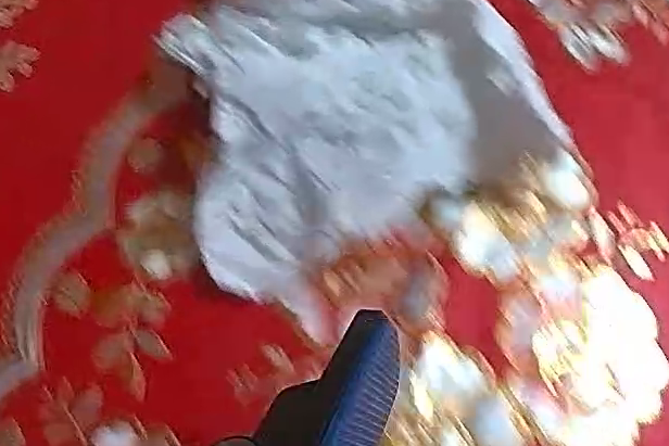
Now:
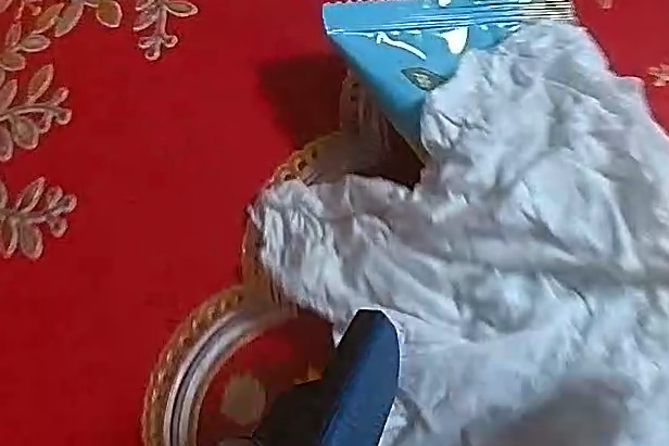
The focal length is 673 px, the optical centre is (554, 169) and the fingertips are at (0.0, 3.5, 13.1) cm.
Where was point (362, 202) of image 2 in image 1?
[228, 6]
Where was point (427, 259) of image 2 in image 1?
[260, 19]
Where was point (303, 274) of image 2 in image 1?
[186, 45]
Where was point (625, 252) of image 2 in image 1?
[397, 9]
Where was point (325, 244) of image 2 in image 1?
[199, 28]
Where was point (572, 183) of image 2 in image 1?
out of view
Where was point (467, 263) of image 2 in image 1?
[291, 24]
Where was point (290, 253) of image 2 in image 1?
[180, 41]
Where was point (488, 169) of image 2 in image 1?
out of view
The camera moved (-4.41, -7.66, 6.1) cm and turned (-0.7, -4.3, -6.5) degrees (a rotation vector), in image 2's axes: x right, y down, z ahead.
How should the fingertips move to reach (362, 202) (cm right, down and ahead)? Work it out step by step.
In image 1: (228, 6)
Lens distortion: too large to triangulate
Estimated depth ~ 14.9 cm
Right of the camera ~ -4.4 cm
Down from the camera ~ 0.7 cm
From the fingertips = (right, down, depth) - fingertips = (-4.4, 0.7, 14.9) - (0.0, 3.5, 13.1) = (-4.4, -2.8, 1.8) cm
Would closing now pinch that exact spot? no
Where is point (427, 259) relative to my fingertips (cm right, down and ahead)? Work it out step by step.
In image 1: (260, 19)
Lens distortion: too large to triangulate
Estimated depth ~ 14.0 cm
Right of the camera = (x - centre x) * depth / focal length = (427 - 554) * 14.0 / 673 = -2.6 cm
Down from the camera = (y - centre y) * depth / focal length = (259 - 169) * 14.0 / 673 = 1.9 cm
From the fingertips = (right, down, depth) - fingertips = (-2.6, 1.9, 14.0) - (0.0, 3.5, 13.1) = (-2.6, -1.6, 0.9) cm
Would closing now pinch that exact spot? maybe
